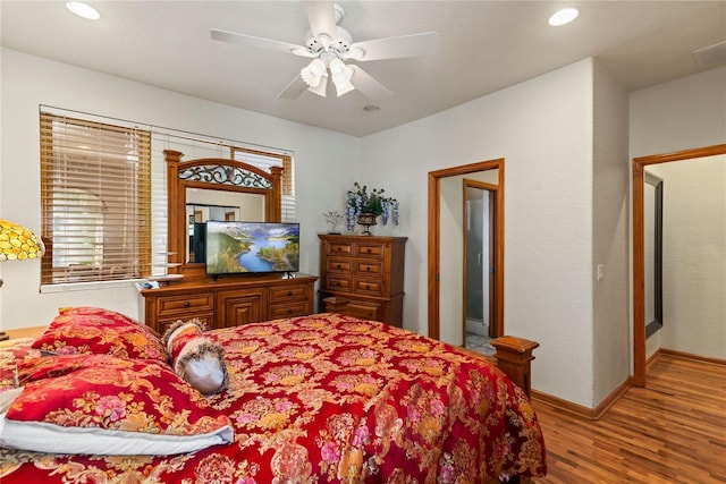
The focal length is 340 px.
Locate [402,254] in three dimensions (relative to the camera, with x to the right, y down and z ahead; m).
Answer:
(0.47, 0.15, 4.09)

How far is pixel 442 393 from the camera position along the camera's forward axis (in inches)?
56.6

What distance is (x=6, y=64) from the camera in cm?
258

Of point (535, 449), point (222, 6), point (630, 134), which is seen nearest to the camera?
point (535, 449)

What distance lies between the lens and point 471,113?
350 cm

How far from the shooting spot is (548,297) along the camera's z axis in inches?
114

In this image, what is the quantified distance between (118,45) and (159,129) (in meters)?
0.83

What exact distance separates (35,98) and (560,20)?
3.89 metres

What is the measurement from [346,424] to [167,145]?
3210 mm

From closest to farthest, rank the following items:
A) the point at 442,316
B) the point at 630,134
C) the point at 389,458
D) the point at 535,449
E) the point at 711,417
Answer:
the point at 389,458, the point at 535,449, the point at 711,417, the point at 630,134, the point at 442,316

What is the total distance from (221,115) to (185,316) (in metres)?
2.10

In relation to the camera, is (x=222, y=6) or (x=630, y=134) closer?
(x=222, y=6)

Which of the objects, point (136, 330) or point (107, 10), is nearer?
point (136, 330)

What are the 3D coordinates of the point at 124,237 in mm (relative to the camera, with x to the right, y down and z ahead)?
(-2159, -41, 3094)

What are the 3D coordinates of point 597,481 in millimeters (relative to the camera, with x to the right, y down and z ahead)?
(1335, 1364, 1949)

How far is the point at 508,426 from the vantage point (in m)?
1.67

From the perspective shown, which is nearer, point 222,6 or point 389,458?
point 389,458

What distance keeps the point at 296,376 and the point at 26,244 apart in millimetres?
1851

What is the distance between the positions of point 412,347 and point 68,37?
3176 millimetres

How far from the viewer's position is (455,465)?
4.54 ft

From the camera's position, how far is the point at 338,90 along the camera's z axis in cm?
210

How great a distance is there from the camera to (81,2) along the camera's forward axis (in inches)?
81.0

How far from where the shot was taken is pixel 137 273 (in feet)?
10.3
